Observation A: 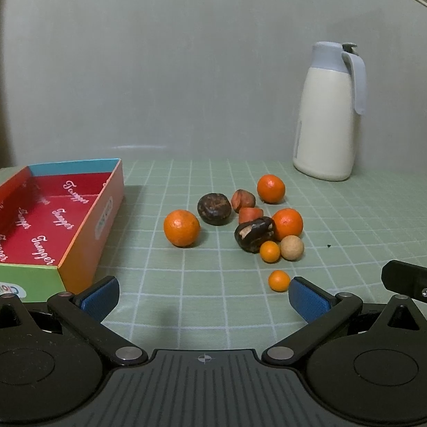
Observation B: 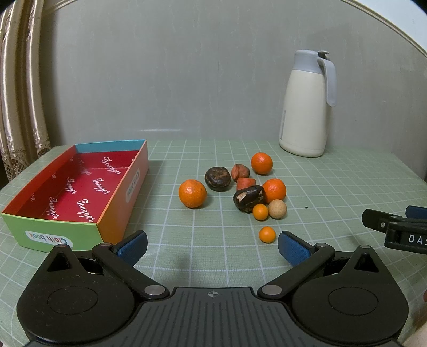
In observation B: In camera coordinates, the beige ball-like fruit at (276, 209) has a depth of 24.6 cm.
